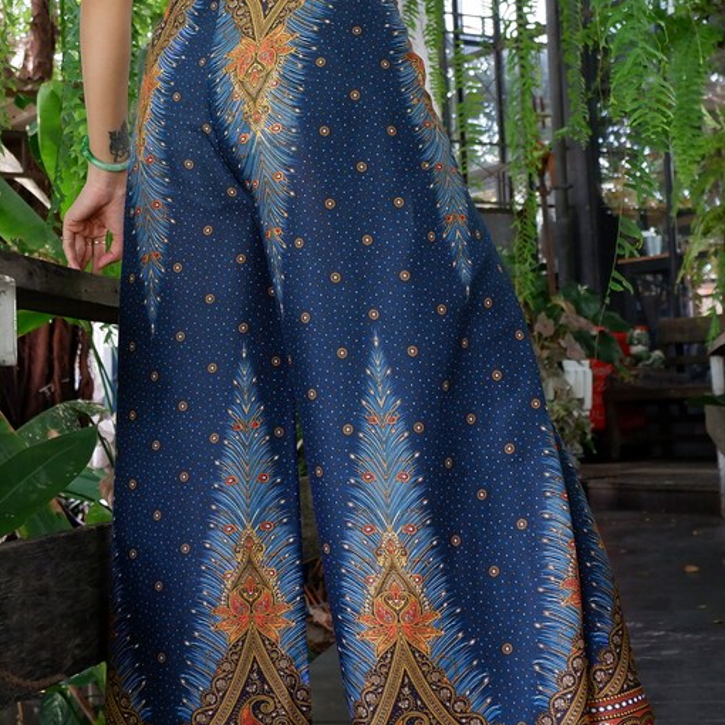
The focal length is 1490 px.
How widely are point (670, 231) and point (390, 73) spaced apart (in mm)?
6887

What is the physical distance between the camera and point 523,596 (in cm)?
138

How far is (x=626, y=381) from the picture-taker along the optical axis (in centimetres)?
718

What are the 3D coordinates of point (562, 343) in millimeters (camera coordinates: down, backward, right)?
(-79, -5765, 756)

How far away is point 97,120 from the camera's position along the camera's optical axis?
157 cm

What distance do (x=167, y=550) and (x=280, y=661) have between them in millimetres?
149

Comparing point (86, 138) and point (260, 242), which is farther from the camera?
point (86, 138)

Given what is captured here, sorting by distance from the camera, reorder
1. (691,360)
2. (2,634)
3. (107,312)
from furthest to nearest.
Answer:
(691,360)
(107,312)
(2,634)

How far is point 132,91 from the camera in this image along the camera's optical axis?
208 cm

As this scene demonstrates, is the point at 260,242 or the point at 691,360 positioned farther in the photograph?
the point at 691,360

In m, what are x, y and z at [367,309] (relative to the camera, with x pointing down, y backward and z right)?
(-0.05, -1.37, 0.00)

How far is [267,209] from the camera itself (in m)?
1.40

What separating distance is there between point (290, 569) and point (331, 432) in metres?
0.15

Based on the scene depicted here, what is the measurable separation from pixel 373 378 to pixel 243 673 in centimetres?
31

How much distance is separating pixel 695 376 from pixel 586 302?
1290 mm

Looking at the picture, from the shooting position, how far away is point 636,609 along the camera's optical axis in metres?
3.54

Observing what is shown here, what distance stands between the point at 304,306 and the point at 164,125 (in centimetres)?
23

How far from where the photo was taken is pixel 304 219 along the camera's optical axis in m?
1.38

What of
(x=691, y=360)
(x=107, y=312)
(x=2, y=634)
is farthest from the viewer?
(x=691, y=360)

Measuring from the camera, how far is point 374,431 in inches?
54.1

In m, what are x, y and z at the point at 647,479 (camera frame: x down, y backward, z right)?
(0.46, -6.17, 1.14)

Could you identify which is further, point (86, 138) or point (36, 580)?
point (86, 138)

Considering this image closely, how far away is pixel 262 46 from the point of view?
138 centimetres
